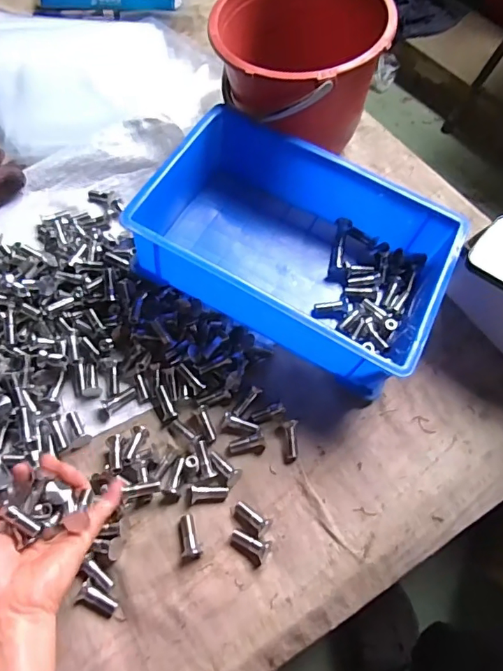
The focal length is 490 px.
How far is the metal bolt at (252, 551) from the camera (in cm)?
42.6
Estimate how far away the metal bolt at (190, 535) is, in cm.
43.2
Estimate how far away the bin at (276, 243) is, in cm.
50.8
